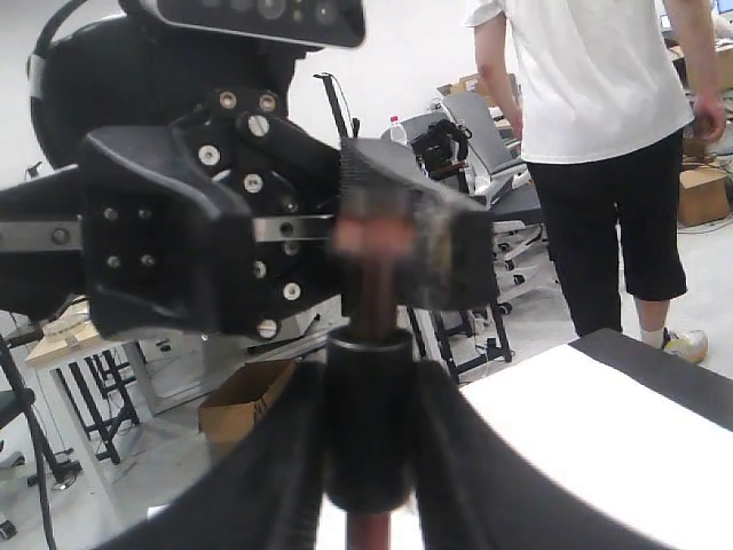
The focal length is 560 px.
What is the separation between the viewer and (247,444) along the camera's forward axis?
0.277 ft

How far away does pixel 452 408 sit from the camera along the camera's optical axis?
9.5cm

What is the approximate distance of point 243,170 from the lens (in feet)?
0.547

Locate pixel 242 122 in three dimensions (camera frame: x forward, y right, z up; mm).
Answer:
(165, -37, 37)

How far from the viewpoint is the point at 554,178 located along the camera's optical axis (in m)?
1.451

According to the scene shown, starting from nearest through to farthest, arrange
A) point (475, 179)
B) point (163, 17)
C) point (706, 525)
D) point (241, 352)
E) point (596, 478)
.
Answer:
point (163, 17) → point (706, 525) → point (596, 478) → point (475, 179) → point (241, 352)

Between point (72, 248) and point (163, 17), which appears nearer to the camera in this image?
point (72, 248)

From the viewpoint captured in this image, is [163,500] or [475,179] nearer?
[163,500]

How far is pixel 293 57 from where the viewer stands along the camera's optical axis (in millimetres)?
192

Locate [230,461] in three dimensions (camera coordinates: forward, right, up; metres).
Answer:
(0.080, -0.019, -0.030)

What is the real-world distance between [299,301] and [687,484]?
493mm

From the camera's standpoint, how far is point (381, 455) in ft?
0.352

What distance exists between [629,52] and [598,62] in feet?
0.216

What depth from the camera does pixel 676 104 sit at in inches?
52.01

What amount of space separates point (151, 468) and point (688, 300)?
233.0cm

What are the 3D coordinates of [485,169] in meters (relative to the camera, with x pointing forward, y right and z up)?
(2.491, 0.523, 0.355)

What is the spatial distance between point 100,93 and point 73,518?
2.487m

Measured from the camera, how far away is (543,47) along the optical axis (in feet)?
4.284

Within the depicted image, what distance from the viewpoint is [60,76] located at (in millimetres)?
190

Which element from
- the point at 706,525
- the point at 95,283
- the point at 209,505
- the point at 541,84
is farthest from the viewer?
the point at 541,84

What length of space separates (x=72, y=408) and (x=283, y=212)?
1.969 metres

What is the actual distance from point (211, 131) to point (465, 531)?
0.128 m

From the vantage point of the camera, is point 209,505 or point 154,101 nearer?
point 209,505
